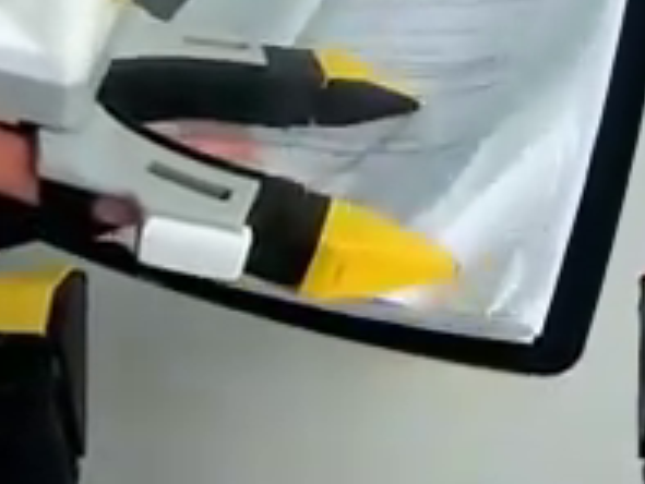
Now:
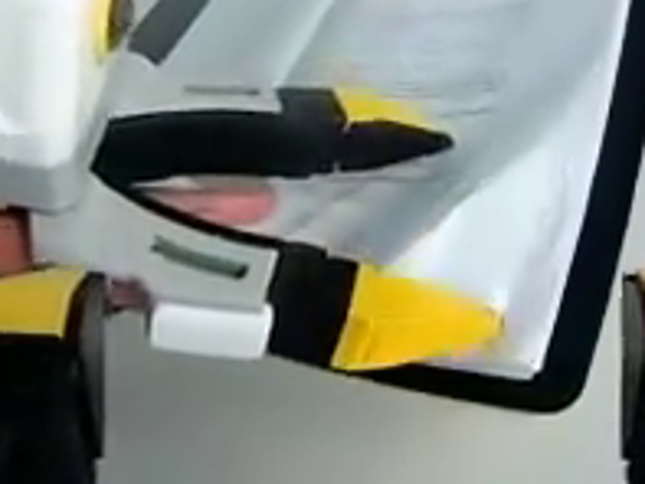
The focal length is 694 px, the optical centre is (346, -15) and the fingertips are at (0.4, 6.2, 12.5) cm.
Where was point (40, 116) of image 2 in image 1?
[60, 40]
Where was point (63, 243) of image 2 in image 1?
[67, 159]
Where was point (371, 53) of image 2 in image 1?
[371, 35]
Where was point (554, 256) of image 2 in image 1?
[553, 228]
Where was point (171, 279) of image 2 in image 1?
[162, 195]
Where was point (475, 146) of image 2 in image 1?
[472, 121]
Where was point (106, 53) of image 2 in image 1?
out of view
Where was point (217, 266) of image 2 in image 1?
[204, 188]
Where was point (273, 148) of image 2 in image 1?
[258, 98]
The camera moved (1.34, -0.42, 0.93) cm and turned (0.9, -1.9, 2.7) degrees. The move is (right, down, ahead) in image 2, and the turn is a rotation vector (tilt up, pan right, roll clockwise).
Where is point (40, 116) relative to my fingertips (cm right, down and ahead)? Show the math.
Match in image 1: (60, 40)
Lens distortion: too large to triangulate
Depth ≈ 15.2 cm
Right of the camera ≈ -7.3 cm
Down from the camera ≈ 3.1 cm
Offset = (right, down, depth) - fingertips = (-7.3, 3.1, 15.2) - (0.4, 6.2, 12.5) = (-7.7, -3.1, 2.7) cm
Would closing now pinch that exact spot? no
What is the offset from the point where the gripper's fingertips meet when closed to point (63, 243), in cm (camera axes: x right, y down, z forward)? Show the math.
Match in image 1: (67, 159)
Lens distortion: too large to triangulate
Depth ≈ 16.4 cm
Right of the camera ≈ -7.5 cm
Down from the camera ≈ 6.9 cm
Offset = (right, down, depth) - fingertips = (-7.5, 6.9, 16.4) - (0.4, 6.2, 12.5) = (-7.9, 0.7, 3.9) cm
Would closing now pinch that exact spot? no
